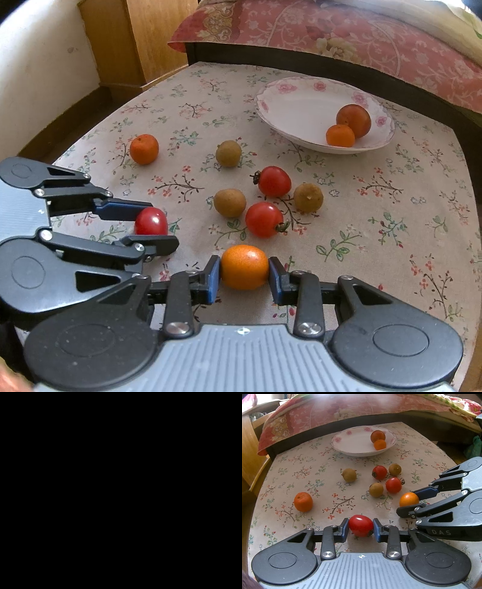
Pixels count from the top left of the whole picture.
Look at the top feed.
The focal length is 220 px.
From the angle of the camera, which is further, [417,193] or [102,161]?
[102,161]

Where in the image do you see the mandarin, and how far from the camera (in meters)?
(144, 148), 0.228 meters

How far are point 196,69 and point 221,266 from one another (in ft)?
1.483

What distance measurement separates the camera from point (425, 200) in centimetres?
18.9

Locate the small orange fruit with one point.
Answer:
(245,267)

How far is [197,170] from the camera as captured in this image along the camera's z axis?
0.235 m

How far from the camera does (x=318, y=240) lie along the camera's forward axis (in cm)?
18.0

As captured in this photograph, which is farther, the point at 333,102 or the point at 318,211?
the point at 333,102

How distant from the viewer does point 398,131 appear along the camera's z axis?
0.259 meters

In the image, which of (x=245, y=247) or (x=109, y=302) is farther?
(x=245, y=247)

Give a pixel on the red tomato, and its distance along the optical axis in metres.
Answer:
(150, 222), 0.167 metres

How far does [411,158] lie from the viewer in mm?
226

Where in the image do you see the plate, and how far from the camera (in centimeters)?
(289, 106), 28.5 centimeters

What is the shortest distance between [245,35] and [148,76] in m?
0.540

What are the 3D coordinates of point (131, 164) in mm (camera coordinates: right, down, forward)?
(-137, -56, 250)

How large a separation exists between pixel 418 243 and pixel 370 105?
20.6cm

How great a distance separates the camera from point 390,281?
14.9cm

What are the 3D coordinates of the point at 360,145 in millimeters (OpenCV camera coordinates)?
(134, -73, 224)

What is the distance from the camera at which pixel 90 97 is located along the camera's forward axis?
0.873m

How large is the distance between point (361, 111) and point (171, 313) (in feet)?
0.854

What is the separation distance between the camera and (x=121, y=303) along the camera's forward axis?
7.4 cm
